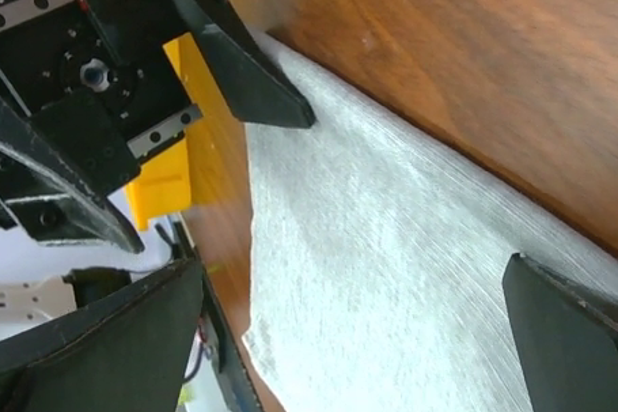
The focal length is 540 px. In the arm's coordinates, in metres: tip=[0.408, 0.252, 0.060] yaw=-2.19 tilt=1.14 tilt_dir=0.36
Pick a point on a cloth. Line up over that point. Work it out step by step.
Cloth: pixel (380, 343)
Spot straight below the gripper: (470, 236)
Gap right in the image ~ -0.053 m
Gap up in the image ~ -0.072 m
Image right, in the arm's axes = (cos(yaw), sin(yaw)) = (cos(-2.19), sin(-2.19)) = (-0.580, -0.814)
Image up, in the arm's axes = (-sin(yaw), cos(yaw)) = (0.814, -0.580)
Move = gap right * image right + gap up * image up = -0.053 * (-0.580, -0.814) + (-0.072) * (0.814, -0.580) = (-0.028, 0.085) m
New position = tip + move = (0.408, 0.252) + (-0.028, 0.085) = (0.380, 0.337) m
Distance to move = sqrt((-0.028)**2 + 0.085**2) = 0.089 m
Already lined up (within 0.02 m)? 0.089 >= 0.02, so no
